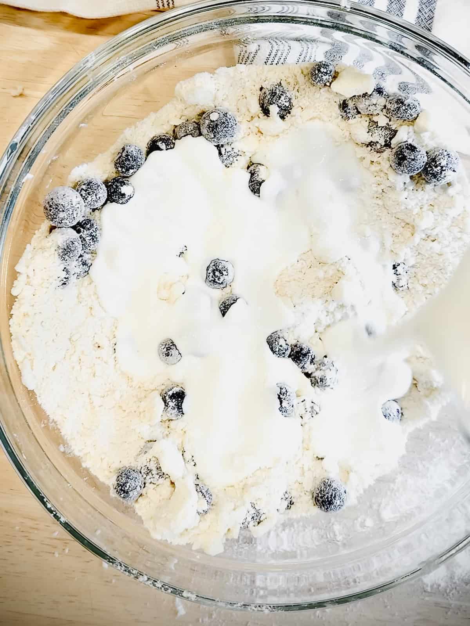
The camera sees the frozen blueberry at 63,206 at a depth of 328mm.
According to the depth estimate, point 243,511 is 341mm from the camera.
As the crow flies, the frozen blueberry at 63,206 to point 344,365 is 128mm.
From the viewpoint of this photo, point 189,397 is 345mm away.
